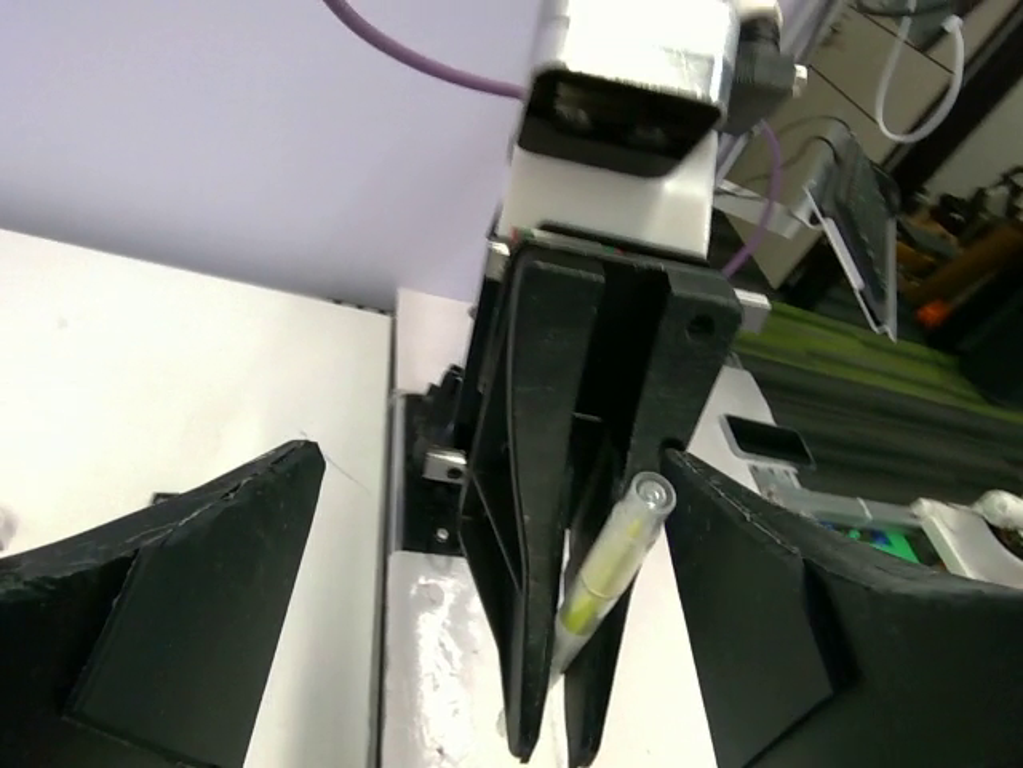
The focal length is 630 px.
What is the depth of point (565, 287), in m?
0.153
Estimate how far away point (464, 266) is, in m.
0.831
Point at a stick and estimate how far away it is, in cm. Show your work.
Pixel: (616, 552)
Endpoints: (582, 565), (625, 589)
Size in the image = √((625 − 582)² + (589 − 565)²) = 49 px
Actual size ≈ 1.0 cm
Depth = focal length × actual size / size in the image = 630 × 1.0 / 49 = 12.9 cm
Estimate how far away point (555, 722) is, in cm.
53.5
